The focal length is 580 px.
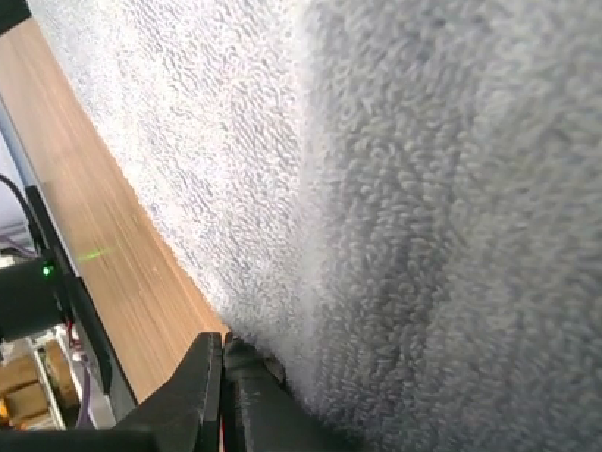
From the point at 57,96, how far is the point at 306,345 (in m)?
0.22

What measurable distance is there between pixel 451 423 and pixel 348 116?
48 mm

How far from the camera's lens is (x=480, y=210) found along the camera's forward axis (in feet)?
0.23

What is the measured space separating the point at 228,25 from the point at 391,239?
0.05m

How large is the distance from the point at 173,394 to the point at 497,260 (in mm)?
56

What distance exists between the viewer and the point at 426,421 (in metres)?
0.09

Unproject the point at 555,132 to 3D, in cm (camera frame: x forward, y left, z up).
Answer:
(6.2, -2.5, 0.9)

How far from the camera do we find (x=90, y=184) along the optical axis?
27.3 cm

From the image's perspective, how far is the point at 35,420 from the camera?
11.836ft

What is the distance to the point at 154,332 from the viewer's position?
24.7cm

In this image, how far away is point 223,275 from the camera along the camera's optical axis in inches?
5.32

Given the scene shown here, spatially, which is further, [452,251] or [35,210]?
[35,210]

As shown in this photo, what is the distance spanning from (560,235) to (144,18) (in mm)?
101

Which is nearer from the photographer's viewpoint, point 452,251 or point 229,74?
point 452,251

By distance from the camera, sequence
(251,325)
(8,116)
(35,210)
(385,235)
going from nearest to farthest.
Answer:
(385,235)
(251,325)
(35,210)
(8,116)

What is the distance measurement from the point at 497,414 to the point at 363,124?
0.04 meters

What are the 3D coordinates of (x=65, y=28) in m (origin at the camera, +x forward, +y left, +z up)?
(0.174, 0.073, 0.061)

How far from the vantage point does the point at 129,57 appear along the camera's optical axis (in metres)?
0.14

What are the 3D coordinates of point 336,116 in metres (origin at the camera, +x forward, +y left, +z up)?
(0.086, -0.005, 0.016)

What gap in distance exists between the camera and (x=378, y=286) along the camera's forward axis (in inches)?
3.60

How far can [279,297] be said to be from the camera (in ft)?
0.39

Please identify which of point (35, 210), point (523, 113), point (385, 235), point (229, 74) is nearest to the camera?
point (523, 113)

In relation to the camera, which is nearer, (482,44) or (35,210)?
(482,44)
